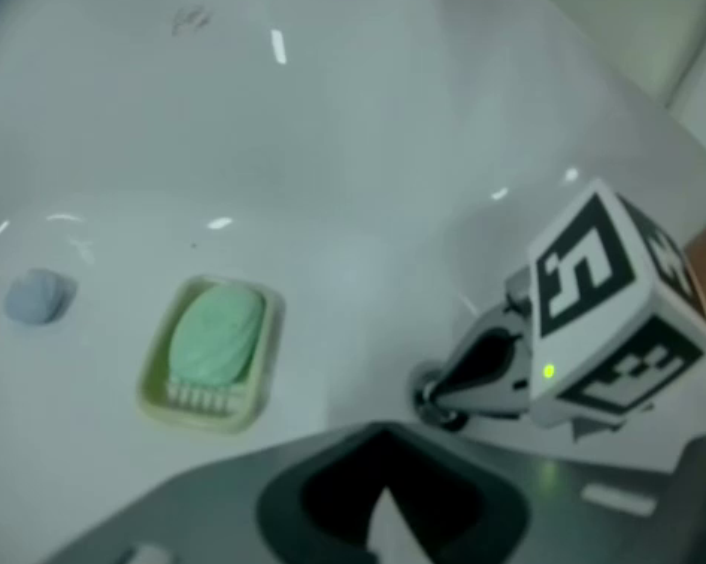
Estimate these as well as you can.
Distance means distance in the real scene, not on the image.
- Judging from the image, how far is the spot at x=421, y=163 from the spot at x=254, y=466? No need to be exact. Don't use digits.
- three hundred three millimetres
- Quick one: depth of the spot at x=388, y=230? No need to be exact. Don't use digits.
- two hundred eighty-nine millimetres
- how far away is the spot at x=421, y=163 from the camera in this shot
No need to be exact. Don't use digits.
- two hundred fifty-one millimetres
